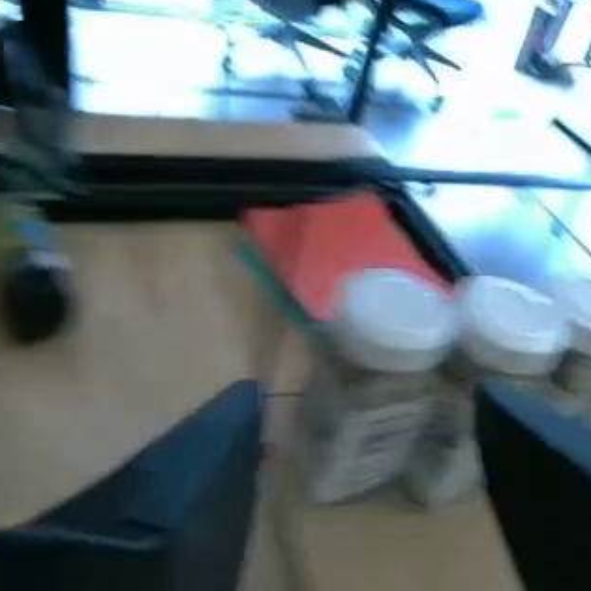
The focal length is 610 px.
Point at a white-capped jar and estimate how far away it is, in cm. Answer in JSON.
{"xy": [385, 338], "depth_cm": 21.6}
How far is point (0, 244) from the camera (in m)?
0.371
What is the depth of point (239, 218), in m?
0.518
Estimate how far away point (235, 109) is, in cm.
246.0
